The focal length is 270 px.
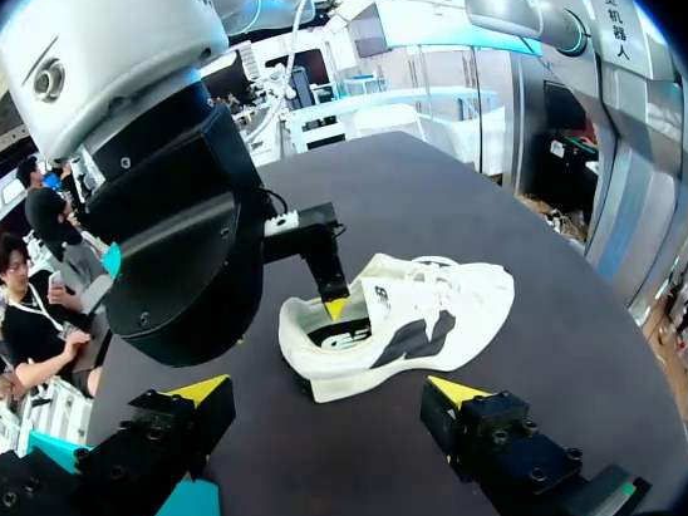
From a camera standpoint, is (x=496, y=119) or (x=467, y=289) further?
(x=496, y=119)

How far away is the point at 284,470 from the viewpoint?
8.26 inches

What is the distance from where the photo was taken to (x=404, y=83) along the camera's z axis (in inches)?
169.42

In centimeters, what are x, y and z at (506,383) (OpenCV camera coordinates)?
(18.9, 13.8, 23.7)

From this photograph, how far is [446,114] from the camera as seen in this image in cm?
263.5

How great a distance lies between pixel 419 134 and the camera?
1648 millimetres

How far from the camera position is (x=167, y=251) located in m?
0.084

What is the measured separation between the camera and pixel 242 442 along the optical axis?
0.238 meters

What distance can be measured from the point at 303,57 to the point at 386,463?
19.871 feet

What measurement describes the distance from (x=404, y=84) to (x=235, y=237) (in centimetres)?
558.3

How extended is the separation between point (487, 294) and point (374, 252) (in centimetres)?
22.5

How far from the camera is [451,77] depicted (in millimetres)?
3062

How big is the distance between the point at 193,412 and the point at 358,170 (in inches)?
30.02

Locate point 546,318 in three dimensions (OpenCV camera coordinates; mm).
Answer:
(284, 76, 284)

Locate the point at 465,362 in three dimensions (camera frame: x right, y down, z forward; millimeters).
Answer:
(139, 115, 262)

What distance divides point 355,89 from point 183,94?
5.821 metres

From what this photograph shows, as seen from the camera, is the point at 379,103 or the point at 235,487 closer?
the point at 235,487

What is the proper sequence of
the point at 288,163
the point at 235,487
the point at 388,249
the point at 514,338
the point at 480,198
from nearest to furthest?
the point at 235,487, the point at 514,338, the point at 388,249, the point at 480,198, the point at 288,163

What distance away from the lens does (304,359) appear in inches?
9.10

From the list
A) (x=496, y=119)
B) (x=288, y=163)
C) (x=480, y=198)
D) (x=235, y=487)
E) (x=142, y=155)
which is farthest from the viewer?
(x=496, y=119)

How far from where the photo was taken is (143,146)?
0.070 metres

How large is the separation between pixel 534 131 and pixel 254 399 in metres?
2.163

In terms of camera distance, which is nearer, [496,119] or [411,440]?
[411,440]
